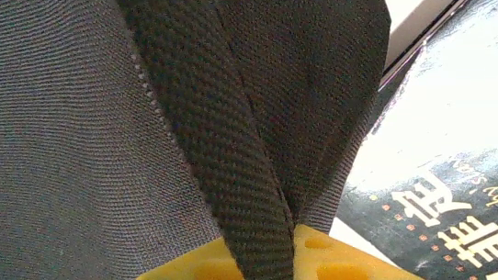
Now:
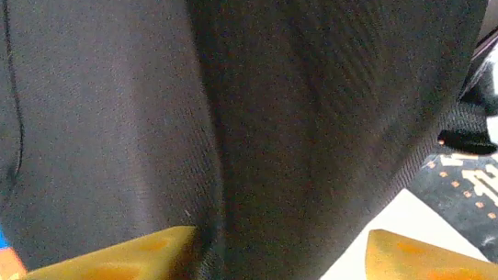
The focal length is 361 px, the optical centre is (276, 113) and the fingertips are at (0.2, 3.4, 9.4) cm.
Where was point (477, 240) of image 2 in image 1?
[410, 266]
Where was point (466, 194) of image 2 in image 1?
[397, 217]
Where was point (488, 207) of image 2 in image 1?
[419, 228]
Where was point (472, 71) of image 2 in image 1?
[396, 86]
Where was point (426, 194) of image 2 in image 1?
[357, 220]
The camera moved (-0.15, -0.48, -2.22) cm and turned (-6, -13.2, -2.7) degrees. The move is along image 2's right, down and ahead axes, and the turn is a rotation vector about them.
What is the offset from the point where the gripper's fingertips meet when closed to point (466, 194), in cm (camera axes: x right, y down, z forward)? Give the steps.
In image 1: (397, 217)
Lens distortion: small
With the camera's turn undone = (397, 217) rotated by (6, 13.2, 2.7) degrees = (489, 194)
Parallax in x = 489 - 466 = 23 px
Pixels from centre = 489 - 276 = 213 px
Depth = (focal length * move right - pixels from centre * move ahead) / parallax = (361 * (-0.15) - 213 * (-2.22)) / 23 = (-54.15 - (-472.86)) / 23 = 418.71 / 23 = 18.2 cm
Right of the camera = (x - centre x) * depth / focal length = (466 - 276) * 18.2 / 361 = 9.6 cm
Down from the camera = (y - centre y) * depth / focal length = (194 - 113) * 18.2 / 361 = 4.1 cm
Offset = (right, down, depth) - fingertips = (9.6, 4.1, 18.2) - (0.2, 3.4, 9.4) = (9.4, 0.7, 8.8) cm
Is that point where the fingertips would close? no
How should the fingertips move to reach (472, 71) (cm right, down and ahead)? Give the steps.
In image 1: (396, 86)
Lens distortion: small
With the camera's turn undone = (396, 86) rotated by (6, 13.2, 2.7) degrees = (503, 51)
Parallax in x = 503 - 472 = 31 px
Pixels from centre = 503 - 276 = 227 px
Depth = (focal length * move right - pixels from centre * move ahead) / parallax = (361 * (-0.15) - 227 * (-2.22)) / 31 = (-54.15 - (-503.94)) / 31 = 449.79 / 31 = 14.5 cm
Right of the camera = (x - centre x) * depth / focal length = (472 - 276) * 14.5 / 361 = 7.9 cm
Down from the camera = (y - centre y) * depth / focal length = (71 - 113) * 14.5 / 361 = -1.7 cm
Offset = (right, down, depth) - fingertips = (7.9, -1.7, 14.5) - (0.2, 3.4, 9.4) = (7.7, -5.1, 5.1) cm
Is that point where the fingertips would close? no
